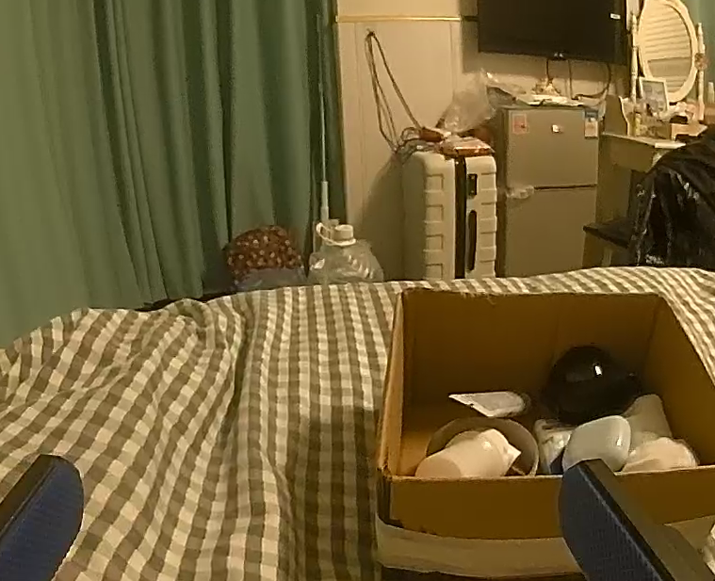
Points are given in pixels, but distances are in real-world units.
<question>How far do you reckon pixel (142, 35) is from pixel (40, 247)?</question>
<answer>1.16 meters</answer>
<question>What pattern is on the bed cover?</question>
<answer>Checked</answer>
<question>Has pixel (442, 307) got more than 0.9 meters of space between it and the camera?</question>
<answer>no</answer>
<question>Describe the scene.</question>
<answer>An open cardboard box holding several pale items and a shiny black one sits on a bed in a lived-in room. Behind the bed are green curtains, a suitcase, a small fridge, a wall-mounted screen and a table with an oval mirror. Two gripper fingers show at the bottom of the view.</answer>
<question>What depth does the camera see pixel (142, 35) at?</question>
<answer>2.03 meters</answer>
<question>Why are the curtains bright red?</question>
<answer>They aren't; they're green.</answer>
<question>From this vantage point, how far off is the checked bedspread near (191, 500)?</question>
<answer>0.34 meters</answer>
